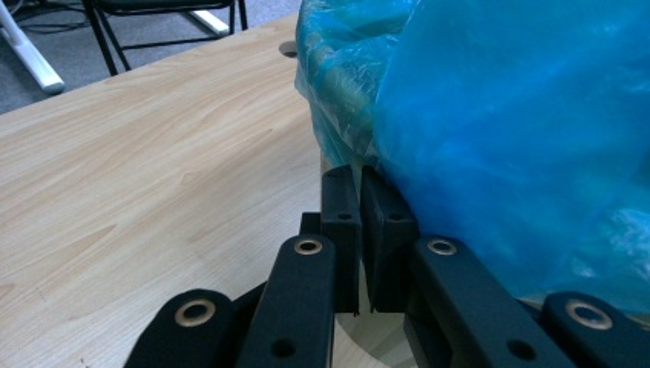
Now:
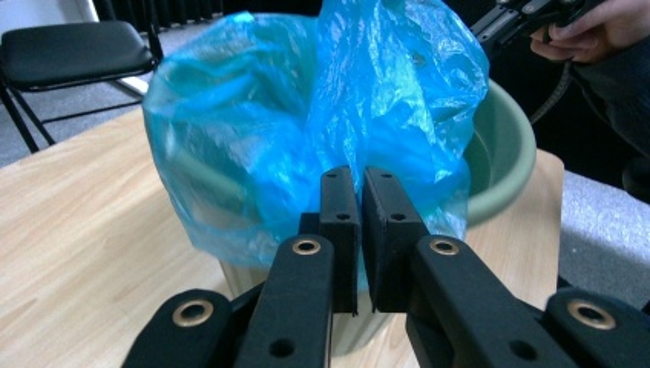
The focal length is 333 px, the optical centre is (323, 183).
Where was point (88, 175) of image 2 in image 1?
[169, 103]
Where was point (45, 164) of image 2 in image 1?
[128, 86]
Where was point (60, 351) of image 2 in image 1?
[136, 284]
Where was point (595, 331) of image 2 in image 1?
on the gripper
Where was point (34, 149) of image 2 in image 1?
[114, 73]
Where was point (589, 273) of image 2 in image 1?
out of view
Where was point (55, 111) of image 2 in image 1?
[134, 39]
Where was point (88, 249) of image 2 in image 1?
[166, 181]
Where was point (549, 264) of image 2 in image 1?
out of view
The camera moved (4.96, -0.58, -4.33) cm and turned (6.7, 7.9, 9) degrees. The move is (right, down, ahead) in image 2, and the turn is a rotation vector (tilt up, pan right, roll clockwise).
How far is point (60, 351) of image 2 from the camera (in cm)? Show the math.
In image 1: (136, 284)
Lens distortion: small
Without the rotation = (136, 284) rotated by (-6.7, -7.9, -9) degrees = (83, 377)
Parallax in y = 377 − 351 = 26 px
Pixels from centre = 377 − 183 = 194 px
Depth = (focal length × move down − pixels from centre × move ahead) / parallax = (333 × (-0.58) − 194 × (-4.33)) / 26 = (-193.14 − (-840.02)) / 26 = 646.88 / 26 = 24.9 cm
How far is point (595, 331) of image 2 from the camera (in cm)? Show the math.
In image 1: it moves with the camera, so can't triangulate
Depth ≈ 5.1 cm
